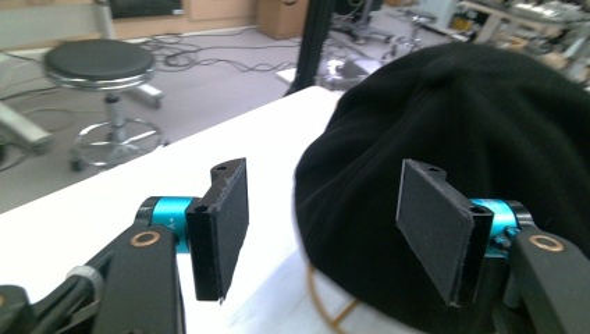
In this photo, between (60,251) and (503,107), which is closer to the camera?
(503,107)

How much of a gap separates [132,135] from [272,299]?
124.5 cm

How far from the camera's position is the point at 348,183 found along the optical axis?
183mm

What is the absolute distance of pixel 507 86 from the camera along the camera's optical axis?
0.531ft

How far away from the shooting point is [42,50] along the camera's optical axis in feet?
6.217

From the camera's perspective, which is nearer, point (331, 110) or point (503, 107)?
point (503, 107)

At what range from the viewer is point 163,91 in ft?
5.807

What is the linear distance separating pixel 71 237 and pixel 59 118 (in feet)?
4.772

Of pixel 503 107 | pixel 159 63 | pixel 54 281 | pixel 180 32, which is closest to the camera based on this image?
pixel 503 107

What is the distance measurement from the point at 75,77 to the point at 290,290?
912mm

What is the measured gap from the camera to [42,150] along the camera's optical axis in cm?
125.4

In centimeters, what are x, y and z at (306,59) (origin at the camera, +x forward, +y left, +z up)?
(137.4, -5.3, 49.2)

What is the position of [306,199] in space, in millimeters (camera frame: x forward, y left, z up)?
(214, -8, -23)

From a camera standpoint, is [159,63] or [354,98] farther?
[159,63]

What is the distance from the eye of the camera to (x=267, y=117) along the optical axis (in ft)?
1.856

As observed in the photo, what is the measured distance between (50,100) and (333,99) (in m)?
1.582

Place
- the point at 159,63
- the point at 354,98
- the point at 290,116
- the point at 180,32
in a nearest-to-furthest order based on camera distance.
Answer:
the point at 354,98, the point at 290,116, the point at 159,63, the point at 180,32

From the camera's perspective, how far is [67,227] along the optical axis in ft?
1.061

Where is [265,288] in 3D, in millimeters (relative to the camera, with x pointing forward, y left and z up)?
(310, 31, -125)

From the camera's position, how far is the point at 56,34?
4.606 ft

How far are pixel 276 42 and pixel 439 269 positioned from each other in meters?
2.944

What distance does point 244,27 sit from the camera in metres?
2.906

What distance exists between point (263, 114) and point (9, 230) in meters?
0.390
